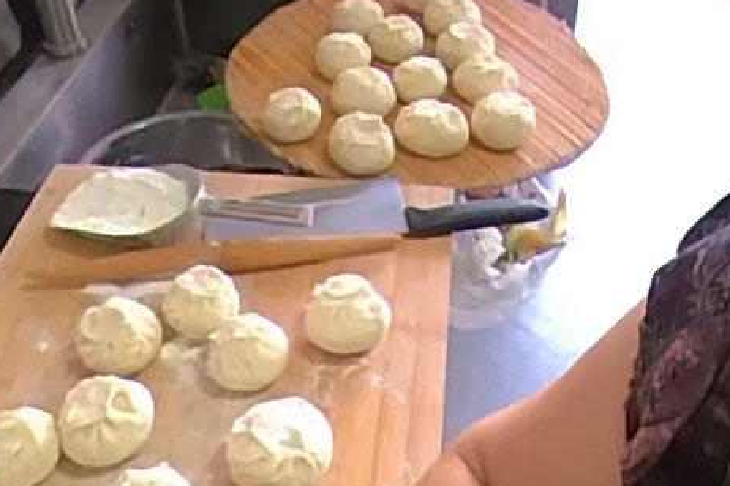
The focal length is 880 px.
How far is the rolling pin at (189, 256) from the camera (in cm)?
74.4
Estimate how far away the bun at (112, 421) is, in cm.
61.8
